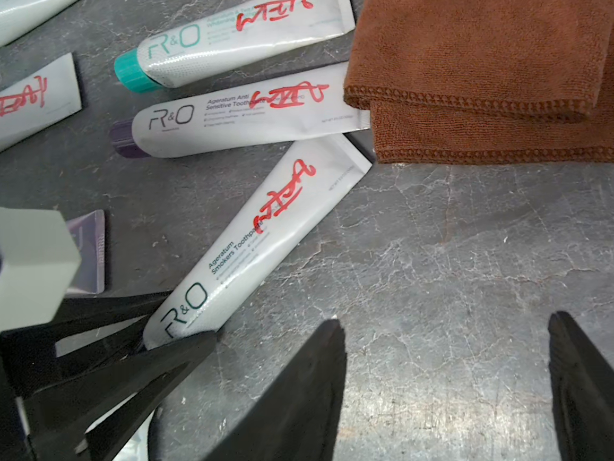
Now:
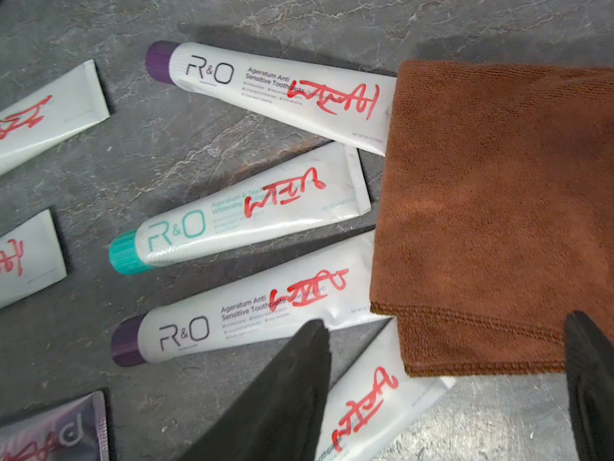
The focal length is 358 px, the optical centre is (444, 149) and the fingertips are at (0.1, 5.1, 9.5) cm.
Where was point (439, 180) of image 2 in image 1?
out of view
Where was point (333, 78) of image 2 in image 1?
out of view
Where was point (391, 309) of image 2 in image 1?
[363, 91]
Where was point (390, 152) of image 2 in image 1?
out of view
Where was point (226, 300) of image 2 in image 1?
[213, 97]
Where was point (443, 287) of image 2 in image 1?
[416, 74]
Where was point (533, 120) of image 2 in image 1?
out of view
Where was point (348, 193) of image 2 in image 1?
[334, 13]
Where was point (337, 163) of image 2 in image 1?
out of view
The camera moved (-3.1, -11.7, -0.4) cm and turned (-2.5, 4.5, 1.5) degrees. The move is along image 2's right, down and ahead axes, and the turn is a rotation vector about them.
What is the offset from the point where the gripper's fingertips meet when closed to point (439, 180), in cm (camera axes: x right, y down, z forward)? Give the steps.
In image 1: out of view, so can't triangulate
Depth: about 19.9 cm
Right of the camera = (x - centre x) * depth / focal length = (439 - 444) * 19.9 / 358 = -0.3 cm
Down from the camera = (y - centre y) * depth / focal length = (180 - 149) * 19.9 / 358 = 1.7 cm
Offset = (right, down, depth) - fingertips = (-0.3, 1.7, 19.9) - (0.1, 5.1, 9.5) = (-0.4, -3.4, 10.4) cm
Between the fingers? no
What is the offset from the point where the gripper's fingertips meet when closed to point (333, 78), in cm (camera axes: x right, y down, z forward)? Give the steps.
In image 1: out of view, so can't triangulate
Depth: about 22.9 cm
Right of the camera: about -7.1 cm
Down from the camera: about -4.3 cm
Offset = (right, down, depth) - fingertips = (-7.1, -4.3, 22.9) - (0.1, 5.1, 9.5) = (-7.2, -9.4, 13.4) cm
Between the fingers? no
